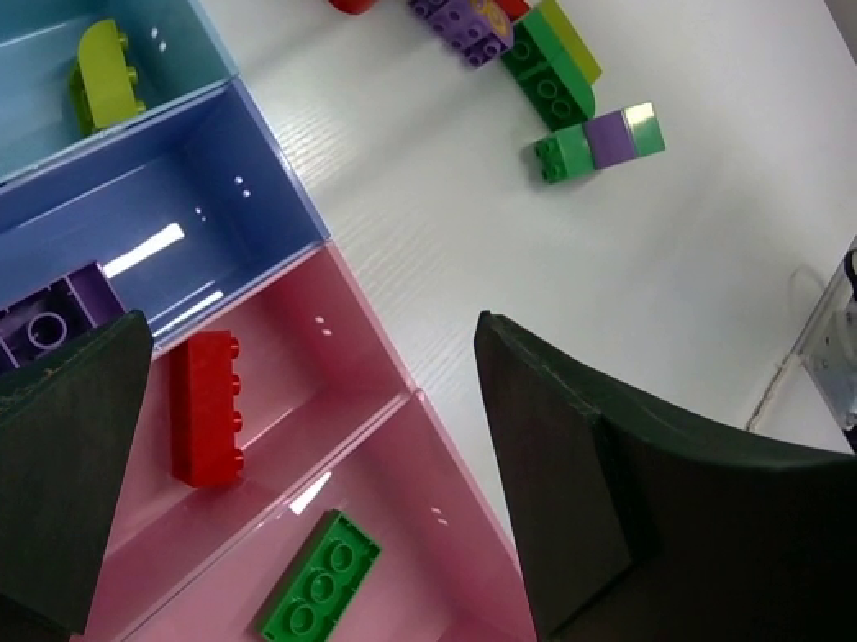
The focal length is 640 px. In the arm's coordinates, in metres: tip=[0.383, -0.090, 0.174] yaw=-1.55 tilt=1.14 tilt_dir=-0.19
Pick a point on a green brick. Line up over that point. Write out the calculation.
Green brick: pixel (308, 601)
Going straight down, the gripper lands at: (184, 358)
Error right in the picture ≈ 0.070 m
Error up in the picture ≈ -0.110 m
Picture right, in the arm's axes = (cos(yaw), sin(yaw)) = (cos(-1.55), sin(-1.55)) = (0.021, -1.000)
Picture up, in the arm's axes = (-sin(yaw), cos(yaw)) = (1.000, 0.021)
Move = error right * picture right + error up * picture up = 0.070 * (0.021, -1.000) + (-0.110) * (1.000, 0.021) = (-0.109, -0.072) m
New position = tip + move = (0.383, -0.090) + (-0.109, -0.072) = (0.274, -0.162) m
Length of the move = sqrt((-0.109)^2 + (-0.072)^2) = 0.131 m
Already lined up (within 0.02 m)? 0.131 >= 0.02, so no
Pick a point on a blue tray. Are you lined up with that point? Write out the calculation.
Blue tray: pixel (189, 207)
Going straight down, the gripper lands at: (184, 358)
Error right in the picture ≈ 0.005 m
Error up in the picture ≈ 0.074 m
Picture right, in the arm's axes = (cos(yaw), sin(yaw)) = (cos(-1.55), sin(-1.55)) = (0.021, -1.000)
Picture up, in the arm's axes = (-sin(yaw), cos(yaw)) = (1.000, 0.021)
Move = error right * picture right + error up * picture up = 0.005 * (0.021, -1.000) + 0.074 * (1.000, 0.021) = (0.074, -0.003) m
New position = tip + move = (0.383, -0.090) + (0.074, -0.003) = (0.457, -0.093) m
Length of the move = sqrt(0.074^2 + (-0.003)^2) = 0.074 m
Lined up (within 0.02 m)? 0.074 >= 0.02, so no
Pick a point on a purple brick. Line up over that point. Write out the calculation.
Purple brick: pixel (607, 133)
Going straight down, the gripper lands at: (184, 358)
Error right in the picture ≈ 0.250 m
Error up in the picture ≈ 0.141 m
Picture right, in the arm's axes = (cos(yaw), sin(yaw)) = (cos(-1.55), sin(-1.55)) = (0.021, -1.000)
Picture up, in the arm's axes = (-sin(yaw), cos(yaw)) = (1.000, 0.021)
Move = error right * picture right + error up * picture up = 0.250 * (0.021, -1.000) + 0.141 * (1.000, 0.021) = (0.146, -0.247) m
New position = tip + move = (0.383, -0.090) + (0.146, -0.247) = (0.529, -0.337) m
Length of the move = sqrt(0.146^2 + (-0.247)^2) = 0.287 m
Already lined up (within 0.02 m)? 0.287 >= 0.02, so no
